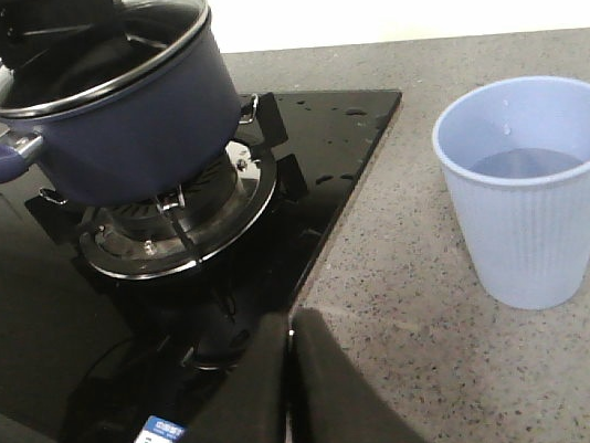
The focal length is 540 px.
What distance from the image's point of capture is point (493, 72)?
0.480 metres

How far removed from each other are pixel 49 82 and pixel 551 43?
1.365 feet

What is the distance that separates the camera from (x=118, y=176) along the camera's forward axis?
1.188 ft

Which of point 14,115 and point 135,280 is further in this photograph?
point 135,280

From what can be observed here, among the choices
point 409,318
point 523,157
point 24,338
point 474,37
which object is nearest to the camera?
point 523,157

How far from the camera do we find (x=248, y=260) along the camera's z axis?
39.6cm

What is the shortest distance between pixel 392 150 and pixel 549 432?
248 millimetres

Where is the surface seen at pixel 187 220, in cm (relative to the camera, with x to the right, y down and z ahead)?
(-8.2, -0.1, 41.3)

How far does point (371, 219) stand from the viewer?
395 mm

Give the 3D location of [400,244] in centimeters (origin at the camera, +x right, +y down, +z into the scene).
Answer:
(7.2, 1.6, 36.9)

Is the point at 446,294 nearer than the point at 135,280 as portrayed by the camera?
Yes

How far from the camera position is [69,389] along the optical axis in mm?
358

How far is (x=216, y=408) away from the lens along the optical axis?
0.078 meters

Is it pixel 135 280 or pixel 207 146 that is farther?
pixel 135 280

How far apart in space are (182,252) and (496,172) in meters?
0.228

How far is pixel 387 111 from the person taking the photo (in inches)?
18.87

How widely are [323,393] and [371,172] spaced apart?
1.189ft

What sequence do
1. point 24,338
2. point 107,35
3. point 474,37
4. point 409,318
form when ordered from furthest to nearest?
point 474,37 > point 24,338 > point 107,35 > point 409,318

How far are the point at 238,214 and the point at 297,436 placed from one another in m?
0.331

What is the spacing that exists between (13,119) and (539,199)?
0.978ft

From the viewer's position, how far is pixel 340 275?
0.365 m

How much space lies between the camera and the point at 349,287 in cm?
35.5

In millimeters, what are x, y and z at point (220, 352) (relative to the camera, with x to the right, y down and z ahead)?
(-47, 82, 343)
